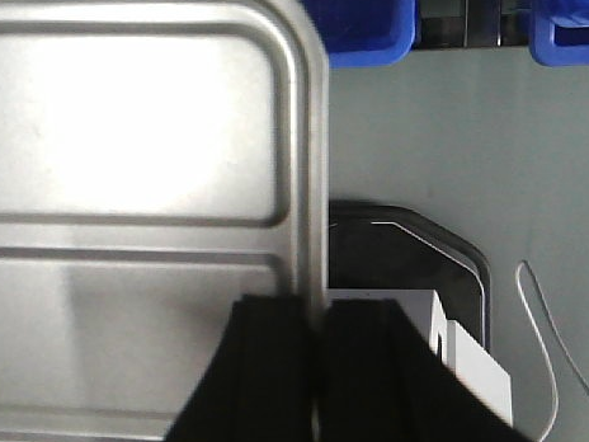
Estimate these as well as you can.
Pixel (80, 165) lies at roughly 0.14 metres from the camera.
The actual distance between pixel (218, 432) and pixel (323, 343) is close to 0.03 metres.
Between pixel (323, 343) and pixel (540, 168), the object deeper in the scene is pixel (540, 168).
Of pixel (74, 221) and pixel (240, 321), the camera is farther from pixel (74, 221).
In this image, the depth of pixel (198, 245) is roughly 0.14 metres.
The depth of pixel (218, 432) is 0.08 metres.
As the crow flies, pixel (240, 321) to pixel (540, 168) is 0.90 metres.
